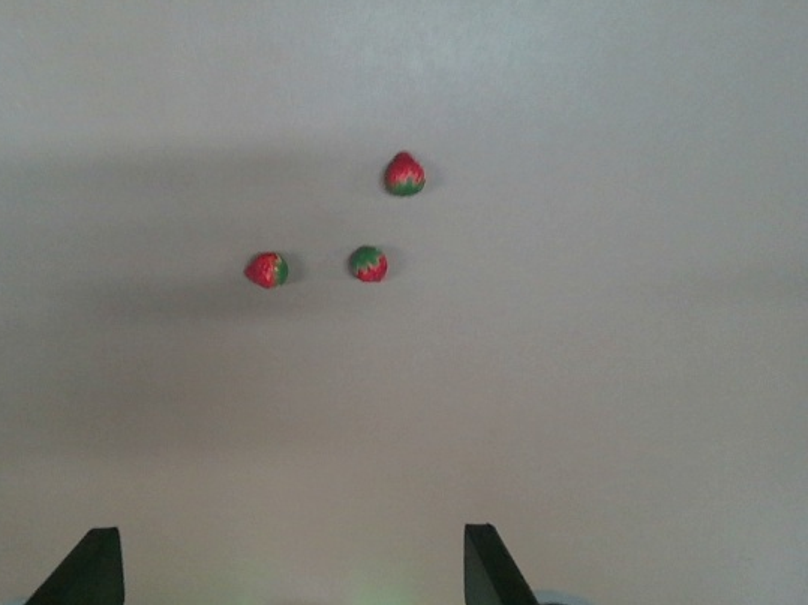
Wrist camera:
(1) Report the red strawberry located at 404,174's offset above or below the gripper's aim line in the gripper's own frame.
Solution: It's 0.146 m up in the gripper's frame.
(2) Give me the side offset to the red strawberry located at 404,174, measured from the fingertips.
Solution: Around 0.075 m right.
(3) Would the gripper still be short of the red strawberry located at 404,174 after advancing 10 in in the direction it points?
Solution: Yep
